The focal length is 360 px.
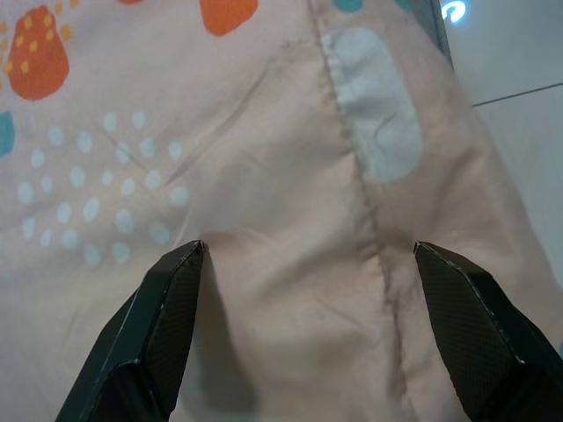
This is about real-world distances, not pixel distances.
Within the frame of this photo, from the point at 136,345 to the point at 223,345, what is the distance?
0.168ft

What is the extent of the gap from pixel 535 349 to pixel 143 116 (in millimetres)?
127

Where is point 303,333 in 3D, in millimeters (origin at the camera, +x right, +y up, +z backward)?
(6, -36, -102)

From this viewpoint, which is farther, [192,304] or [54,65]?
[54,65]

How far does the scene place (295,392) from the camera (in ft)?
0.35

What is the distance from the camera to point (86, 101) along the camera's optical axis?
130mm

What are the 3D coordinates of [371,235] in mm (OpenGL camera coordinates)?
(28, -8, -111)

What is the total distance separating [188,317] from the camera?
93 mm

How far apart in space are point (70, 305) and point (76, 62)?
0.295 ft

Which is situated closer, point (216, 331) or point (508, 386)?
point (508, 386)

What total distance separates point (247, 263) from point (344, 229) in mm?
31

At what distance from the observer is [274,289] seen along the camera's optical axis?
0.345 feet

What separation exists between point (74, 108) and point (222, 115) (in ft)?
0.21

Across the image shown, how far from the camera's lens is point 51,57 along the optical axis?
0.444 feet

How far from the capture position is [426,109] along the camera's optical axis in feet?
0.37

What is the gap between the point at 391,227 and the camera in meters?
0.11

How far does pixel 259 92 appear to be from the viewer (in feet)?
0.35

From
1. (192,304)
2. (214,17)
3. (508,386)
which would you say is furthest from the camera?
(214,17)

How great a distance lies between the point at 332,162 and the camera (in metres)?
0.11

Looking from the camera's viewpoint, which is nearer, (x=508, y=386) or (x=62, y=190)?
(x=508, y=386)

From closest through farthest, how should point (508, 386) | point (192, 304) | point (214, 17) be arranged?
1. point (508, 386)
2. point (192, 304)
3. point (214, 17)

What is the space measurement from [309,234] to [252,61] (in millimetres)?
58

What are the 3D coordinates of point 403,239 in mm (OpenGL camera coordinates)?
(37, -9, -107)
